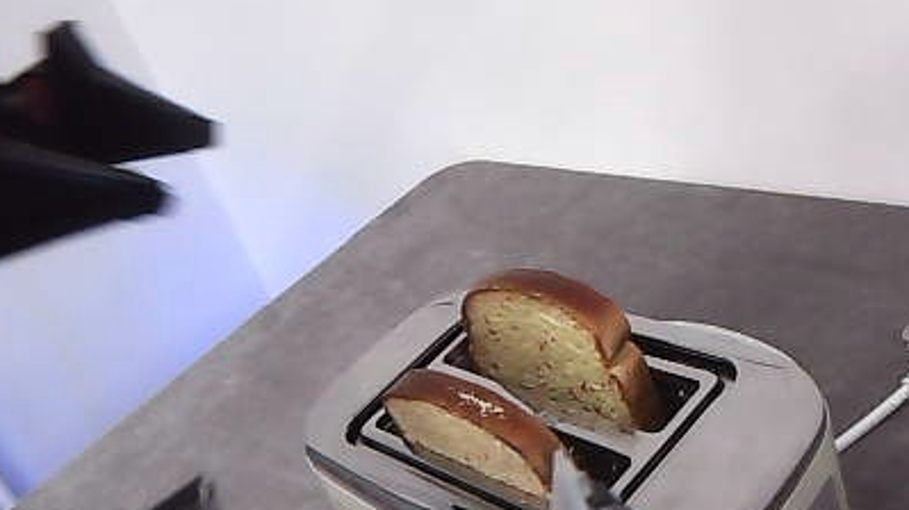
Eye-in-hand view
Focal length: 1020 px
(1) If a tool sits on the right side of the toaster in the camera's view and pushes it sideways, will the toaster move away from the gripper?
Solution: No.
(2) Is a small rightward camera yaw a good way to centre the toaster?
Solution: Yes.
